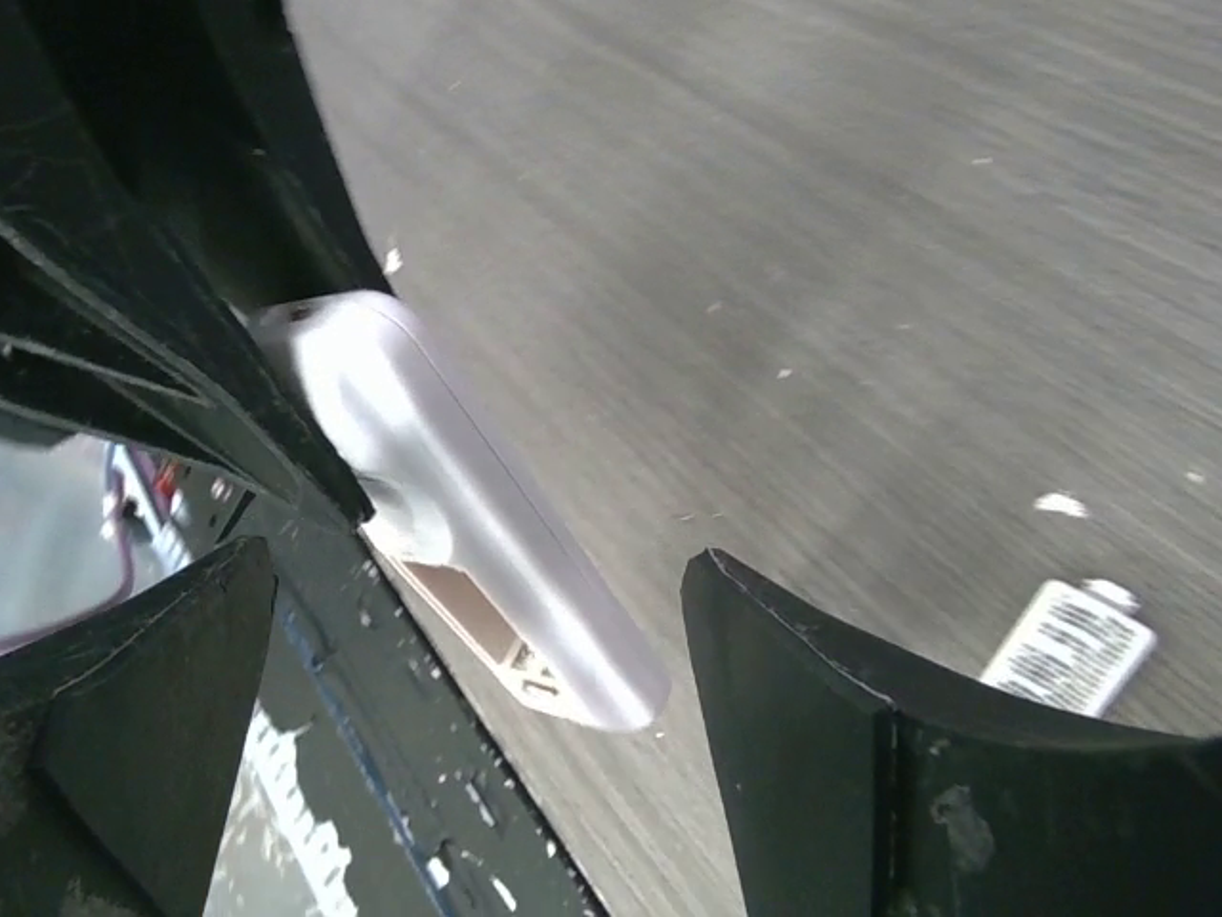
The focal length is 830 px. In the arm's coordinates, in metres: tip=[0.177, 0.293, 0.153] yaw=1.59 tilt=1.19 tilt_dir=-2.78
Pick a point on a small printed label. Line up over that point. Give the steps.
Small printed label: pixel (1075, 648)
Where the gripper would land: (519, 558)
Offset right in the picture ~ 0.076 m
Offset up in the picture ~ -0.018 m
Picture right, in the arm's axes = (cos(yaw), sin(yaw)) = (cos(1.59), sin(1.59)) = (-0.019, 1.000)
Picture up, in the arm's axes = (-sin(yaw), cos(yaw)) = (-1.000, -0.019)
Move = offset right * picture right + offset up * picture up = 0.076 * (-0.019, 1.000) + (-0.018) * (-1.000, -0.019) = (0.017, 0.076) m
Goal = tip + move = (0.177, 0.293) + (0.017, 0.076) = (0.194, 0.369) m
Distance to move = sqrt(0.017**2 + 0.076**2) = 0.078 m
Lined up before moving (within 0.02 m)? 0.078 >= 0.02, so no
